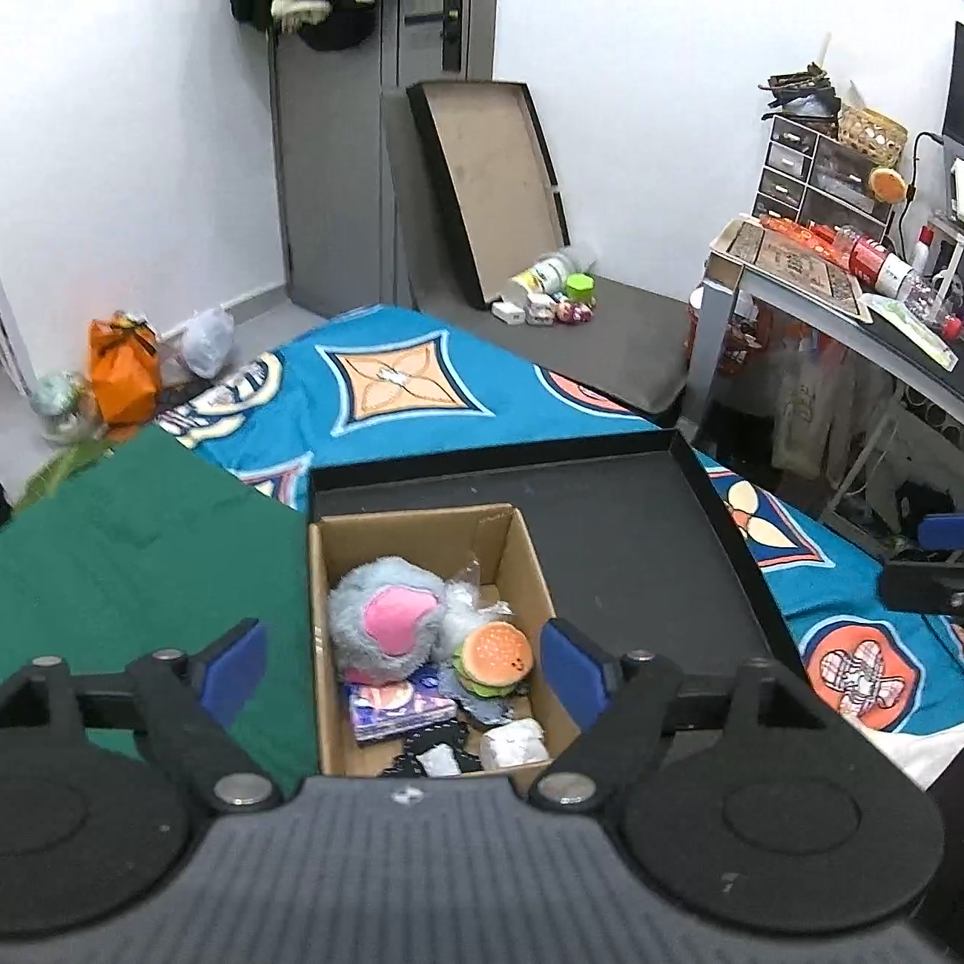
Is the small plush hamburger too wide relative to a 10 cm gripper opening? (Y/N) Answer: N.
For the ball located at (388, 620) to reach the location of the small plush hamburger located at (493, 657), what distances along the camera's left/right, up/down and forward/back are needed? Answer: 6.9 cm right, 2.6 cm down, 0.2 cm back.
